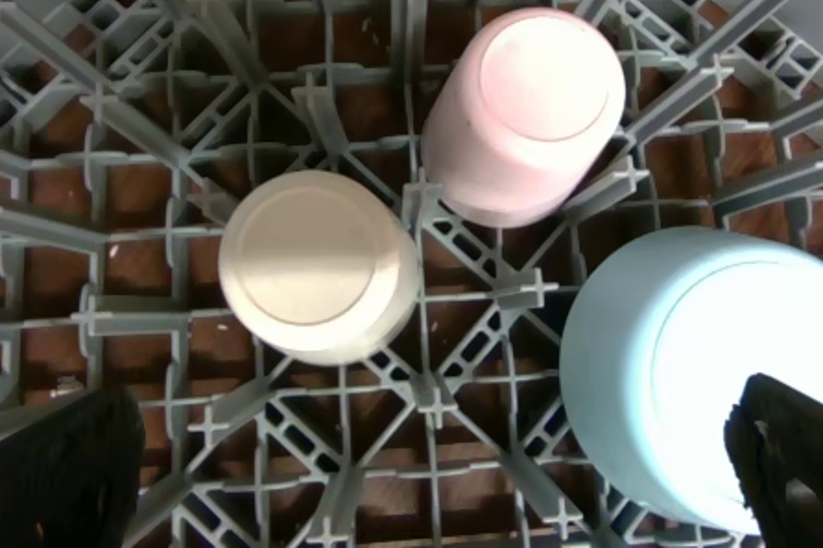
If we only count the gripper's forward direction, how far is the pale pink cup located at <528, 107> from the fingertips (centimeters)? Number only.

12.6

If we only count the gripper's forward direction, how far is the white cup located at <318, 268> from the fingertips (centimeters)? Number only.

9.2

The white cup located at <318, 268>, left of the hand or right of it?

left

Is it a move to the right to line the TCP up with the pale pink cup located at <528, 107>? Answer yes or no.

Yes.

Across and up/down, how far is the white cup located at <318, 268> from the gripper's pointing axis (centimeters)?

left: 3.4 / down: 2.3

